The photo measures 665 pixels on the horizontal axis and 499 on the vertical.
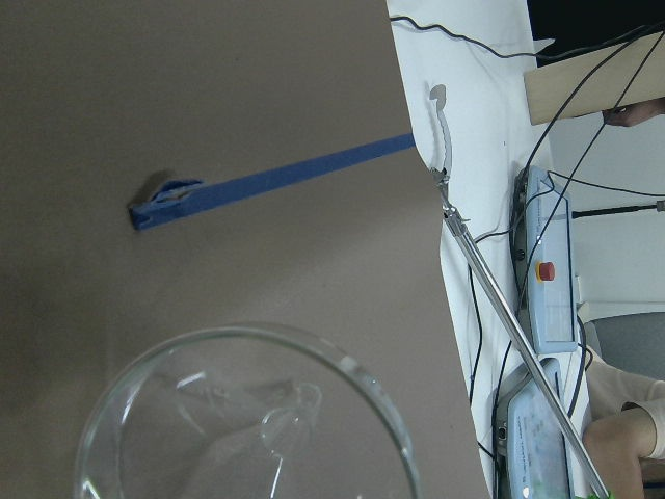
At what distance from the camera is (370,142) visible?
12.10 inches

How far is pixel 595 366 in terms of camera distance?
1.372 m

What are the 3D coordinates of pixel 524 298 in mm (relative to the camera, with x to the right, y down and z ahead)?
(290, 72, 730)

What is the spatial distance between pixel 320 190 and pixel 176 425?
14.0cm

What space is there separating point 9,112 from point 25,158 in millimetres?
15

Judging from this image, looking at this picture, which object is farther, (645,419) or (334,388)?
(645,419)

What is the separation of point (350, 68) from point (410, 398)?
218 millimetres

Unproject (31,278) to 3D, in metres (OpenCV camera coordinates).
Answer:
(-0.101, 0.009, 0.161)

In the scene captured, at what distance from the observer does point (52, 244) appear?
16.6 centimetres

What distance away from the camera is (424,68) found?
1.893 feet

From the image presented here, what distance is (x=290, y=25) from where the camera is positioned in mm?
260

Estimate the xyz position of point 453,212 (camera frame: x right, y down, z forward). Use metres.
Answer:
(0.141, -0.045, 0.560)

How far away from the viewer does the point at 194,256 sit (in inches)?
8.18

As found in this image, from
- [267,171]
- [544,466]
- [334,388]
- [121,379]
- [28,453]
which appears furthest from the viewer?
[544,466]

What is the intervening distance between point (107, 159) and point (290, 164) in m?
0.096

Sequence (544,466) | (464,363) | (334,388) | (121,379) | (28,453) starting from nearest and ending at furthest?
(28,453), (121,379), (334,388), (464,363), (544,466)

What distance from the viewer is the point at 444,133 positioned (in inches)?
23.12

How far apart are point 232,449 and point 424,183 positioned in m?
0.224

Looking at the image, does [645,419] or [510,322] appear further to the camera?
[645,419]

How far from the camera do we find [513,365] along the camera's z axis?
2.355ft

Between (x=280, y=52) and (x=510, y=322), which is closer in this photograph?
(x=280, y=52)

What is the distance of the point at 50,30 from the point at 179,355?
0.426ft

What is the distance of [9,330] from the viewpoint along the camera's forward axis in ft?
0.508
